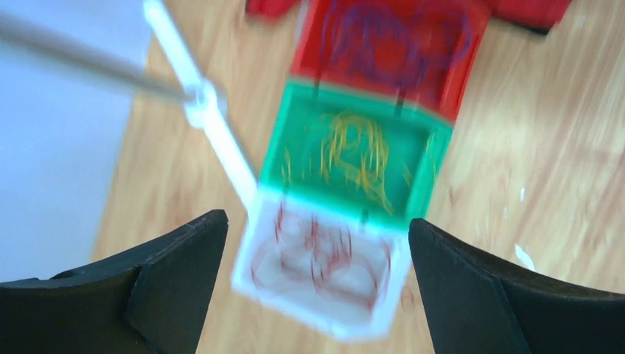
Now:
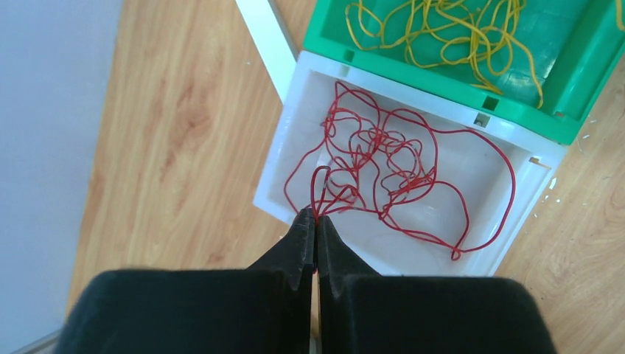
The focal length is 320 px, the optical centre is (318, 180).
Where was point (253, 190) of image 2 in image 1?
[228, 270]
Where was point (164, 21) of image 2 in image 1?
[158, 148]
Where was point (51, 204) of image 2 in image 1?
hidden
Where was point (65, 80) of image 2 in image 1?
[78, 194]
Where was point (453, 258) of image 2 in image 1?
[367, 309]
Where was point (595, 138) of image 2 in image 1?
[439, 224]
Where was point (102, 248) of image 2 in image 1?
hidden
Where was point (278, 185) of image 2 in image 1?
[248, 267]
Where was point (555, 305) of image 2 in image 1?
hidden
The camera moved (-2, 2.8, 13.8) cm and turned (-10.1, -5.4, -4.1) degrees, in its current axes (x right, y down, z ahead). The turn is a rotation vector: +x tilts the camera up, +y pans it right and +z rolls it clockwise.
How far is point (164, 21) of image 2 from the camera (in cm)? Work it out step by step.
Match in image 1: (158, 148)
Lens distortion: small
Corrected for the turn = (158, 148) rotated by (10.1, 5.4, 4.1) degrees = (194, 82)
Disparity in y = 82 - 21 = 61 px
Pixels from centre = 82 - 180 = -98 px
Depth = (focal length * move down - pixels from centre * move ahead) / disparity = (320 * 2.8 - (-98) * 13.8) / 61 = (896 - (-1352.4)) / 61 = 2248.4 / 61 = 36.9 cm
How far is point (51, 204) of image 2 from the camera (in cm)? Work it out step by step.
Match in image 1: hidden, so can't triangulate
Estimated depth ~ 42.5 cm
